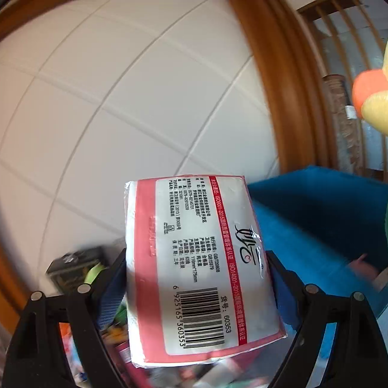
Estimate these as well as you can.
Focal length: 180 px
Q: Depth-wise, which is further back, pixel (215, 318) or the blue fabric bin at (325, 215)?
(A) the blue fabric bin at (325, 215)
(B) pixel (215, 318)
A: A
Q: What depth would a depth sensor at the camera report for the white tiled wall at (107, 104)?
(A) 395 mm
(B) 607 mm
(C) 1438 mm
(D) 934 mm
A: B
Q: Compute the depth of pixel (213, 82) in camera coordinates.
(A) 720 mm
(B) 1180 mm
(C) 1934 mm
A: A
